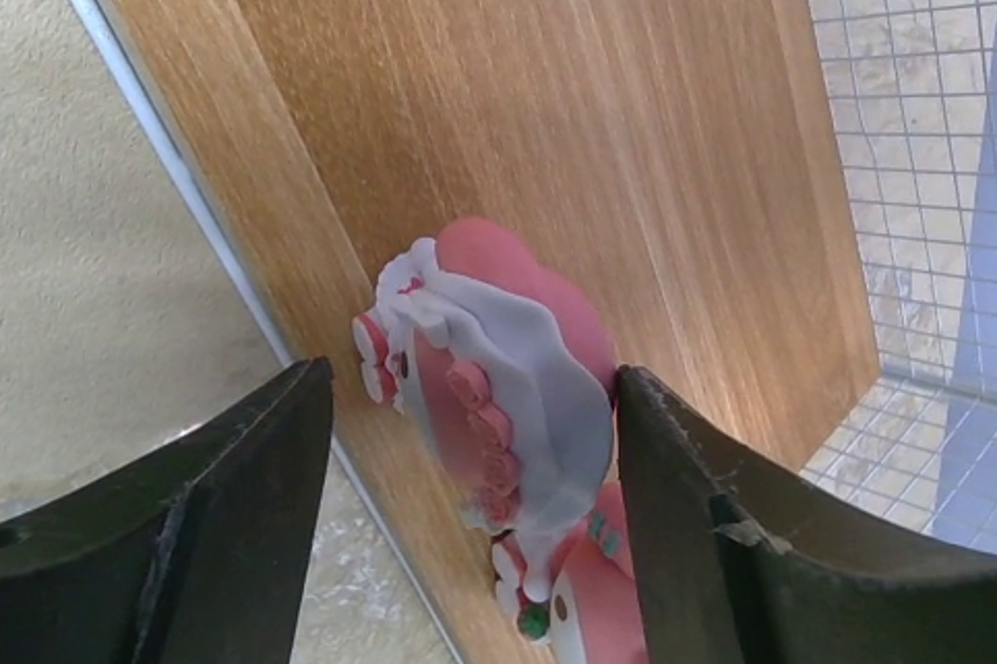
Straight-line range from the fingertips to the pink bear toy located at [487, 348]: 0.9 inches.
